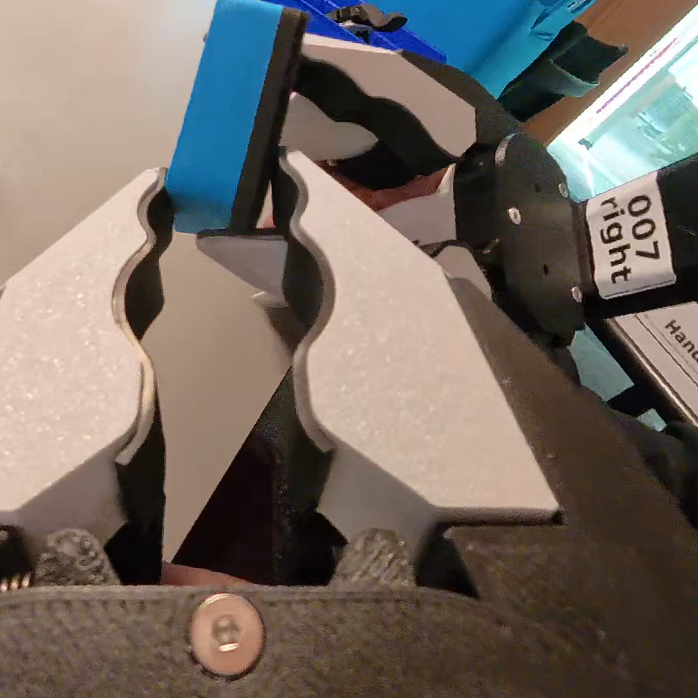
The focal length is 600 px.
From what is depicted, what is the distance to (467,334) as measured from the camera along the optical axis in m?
0.091

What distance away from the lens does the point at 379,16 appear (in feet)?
2.024

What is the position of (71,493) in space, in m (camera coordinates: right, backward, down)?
(-0.031, -0.066, 0.016)

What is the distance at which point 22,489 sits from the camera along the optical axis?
0.064 m

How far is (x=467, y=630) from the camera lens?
0.192ft

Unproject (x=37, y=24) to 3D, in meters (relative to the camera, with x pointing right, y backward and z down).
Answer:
(-0.182, -0.297, -0.190)

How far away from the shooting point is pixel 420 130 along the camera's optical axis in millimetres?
190

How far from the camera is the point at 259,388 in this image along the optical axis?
25.2 cm

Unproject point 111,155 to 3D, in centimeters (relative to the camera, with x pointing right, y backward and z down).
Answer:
(-11.9, -27.3, -9.6)

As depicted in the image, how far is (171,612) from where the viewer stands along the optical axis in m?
0.055

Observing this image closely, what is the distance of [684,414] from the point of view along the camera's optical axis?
62.1 cm

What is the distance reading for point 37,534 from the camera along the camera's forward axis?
2.49 inches
